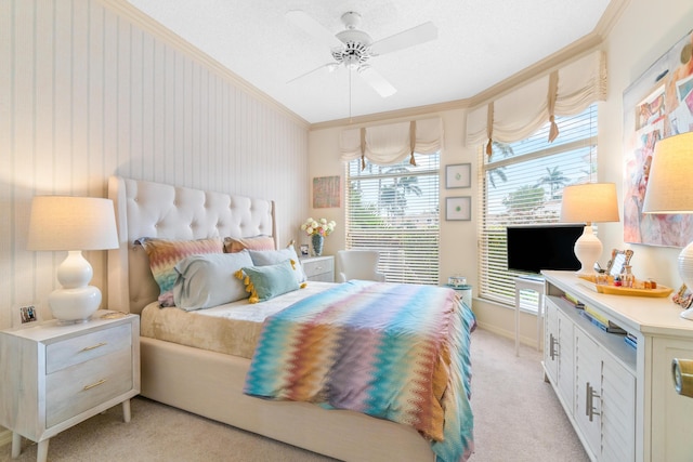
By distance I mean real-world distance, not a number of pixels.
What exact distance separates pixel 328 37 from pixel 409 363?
2044mm

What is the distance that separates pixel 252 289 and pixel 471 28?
2676 mm

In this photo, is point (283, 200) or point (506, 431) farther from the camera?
point (283, 200)

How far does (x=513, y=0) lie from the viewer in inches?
82.6

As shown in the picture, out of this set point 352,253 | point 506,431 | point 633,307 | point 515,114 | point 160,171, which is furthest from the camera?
point 352,253

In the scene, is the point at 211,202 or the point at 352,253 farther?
the point at 352,253

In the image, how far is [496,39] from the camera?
2.54m

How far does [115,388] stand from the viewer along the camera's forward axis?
174 centimetres

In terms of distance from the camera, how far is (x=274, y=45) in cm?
260

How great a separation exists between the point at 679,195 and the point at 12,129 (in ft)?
10.1

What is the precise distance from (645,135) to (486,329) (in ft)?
8.38

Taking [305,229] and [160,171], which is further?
[305,229]

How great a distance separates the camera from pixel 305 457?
157 centimetres

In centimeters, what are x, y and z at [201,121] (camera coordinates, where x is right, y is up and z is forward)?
(-138, 104, 284)

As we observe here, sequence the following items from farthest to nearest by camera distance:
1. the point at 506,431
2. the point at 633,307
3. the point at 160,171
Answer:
the point at 160,171, the point at 506,431, the point at 633,307

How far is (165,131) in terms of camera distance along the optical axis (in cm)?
251

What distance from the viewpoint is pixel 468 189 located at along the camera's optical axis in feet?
12.4

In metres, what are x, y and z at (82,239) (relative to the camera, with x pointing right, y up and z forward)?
(-1.42, -0.05, 1.60)

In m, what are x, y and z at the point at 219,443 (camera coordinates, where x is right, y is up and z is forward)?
(-0.72, -1.19, 1.68)

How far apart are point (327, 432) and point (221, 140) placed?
2.77 meters

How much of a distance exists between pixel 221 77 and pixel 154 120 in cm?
94

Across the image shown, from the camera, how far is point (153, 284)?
2.27 meters

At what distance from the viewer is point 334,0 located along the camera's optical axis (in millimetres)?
2074
